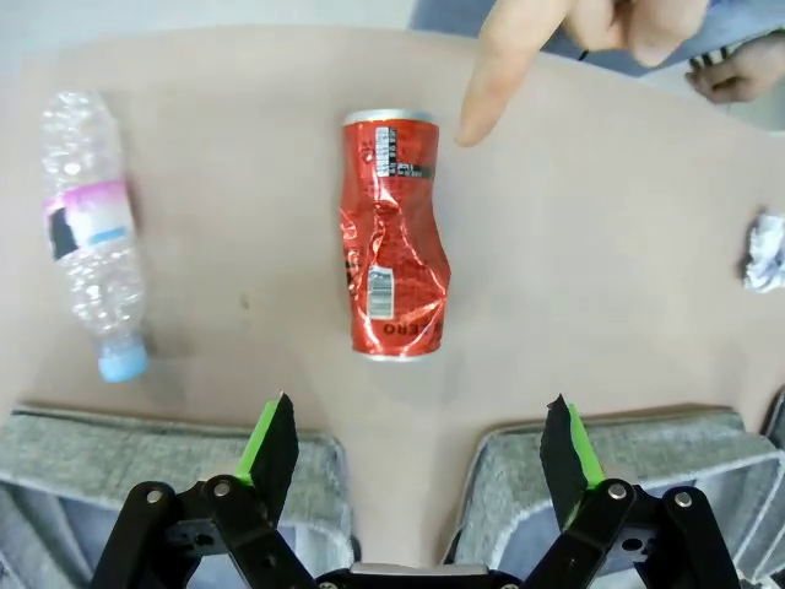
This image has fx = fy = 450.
**Question:** Pulling the plastic bottle at (92, 226) to centre it in the picture: is the trailing edge its left or right side? Answer in JSON.
**Answer:** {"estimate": "left"}

**Question:** Would the plastic bottle at (92, 226) be on the right or left hand side of a person looking over the camera's shoulder? Answer in JSON.
**Answer:** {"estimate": "left"}

